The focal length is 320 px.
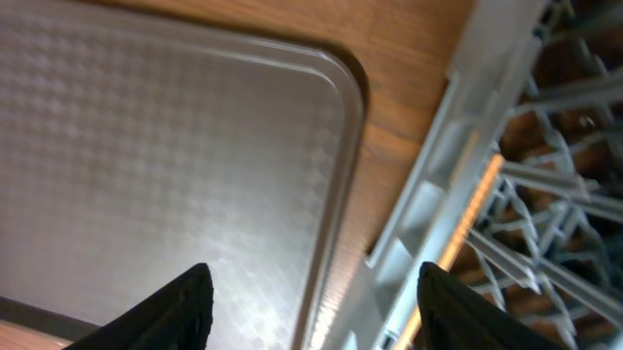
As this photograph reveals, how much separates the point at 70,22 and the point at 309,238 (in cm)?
27.7

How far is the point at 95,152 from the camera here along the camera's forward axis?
0.28 metres

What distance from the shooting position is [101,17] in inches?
10.45

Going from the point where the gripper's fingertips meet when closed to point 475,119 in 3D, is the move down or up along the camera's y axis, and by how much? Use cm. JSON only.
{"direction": "up", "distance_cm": 6.4}

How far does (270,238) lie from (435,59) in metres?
0.20

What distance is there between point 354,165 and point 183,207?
0.15 metres

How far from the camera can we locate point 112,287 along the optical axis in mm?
292

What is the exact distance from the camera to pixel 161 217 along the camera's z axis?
0.28 meters

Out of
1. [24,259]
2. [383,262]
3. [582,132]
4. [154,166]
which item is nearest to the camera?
[383,262]

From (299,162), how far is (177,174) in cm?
10.7

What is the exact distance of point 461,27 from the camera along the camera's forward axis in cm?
23.7

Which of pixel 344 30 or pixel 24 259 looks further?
pixel 24 259

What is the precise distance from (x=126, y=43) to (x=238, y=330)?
26.8 centimetres

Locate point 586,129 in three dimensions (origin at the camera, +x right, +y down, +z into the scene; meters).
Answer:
(0.203, -0.032, 0.228)

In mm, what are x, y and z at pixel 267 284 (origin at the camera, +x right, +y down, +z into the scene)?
(-36, 96, 272)

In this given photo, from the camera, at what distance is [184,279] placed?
8.0cm

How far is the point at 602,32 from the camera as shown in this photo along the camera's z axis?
0.22 metres

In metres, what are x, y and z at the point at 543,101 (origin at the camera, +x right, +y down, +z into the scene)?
(0.164, -0.050, 0.218)

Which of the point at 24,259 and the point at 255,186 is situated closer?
the point at 255,186

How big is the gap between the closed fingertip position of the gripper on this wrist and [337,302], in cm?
19.2

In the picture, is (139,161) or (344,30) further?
(139,161)

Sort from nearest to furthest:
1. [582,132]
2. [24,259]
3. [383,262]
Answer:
[383,262] < [582,132] < [24,259]

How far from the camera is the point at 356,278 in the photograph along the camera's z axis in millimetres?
253

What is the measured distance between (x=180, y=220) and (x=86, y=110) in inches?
5.06

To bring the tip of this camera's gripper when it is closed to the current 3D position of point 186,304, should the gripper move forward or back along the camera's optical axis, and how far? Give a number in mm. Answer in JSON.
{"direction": "back", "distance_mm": 18}

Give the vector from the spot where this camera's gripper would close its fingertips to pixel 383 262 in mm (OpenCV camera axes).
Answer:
(49, 23, 111)

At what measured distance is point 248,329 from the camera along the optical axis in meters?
0.28
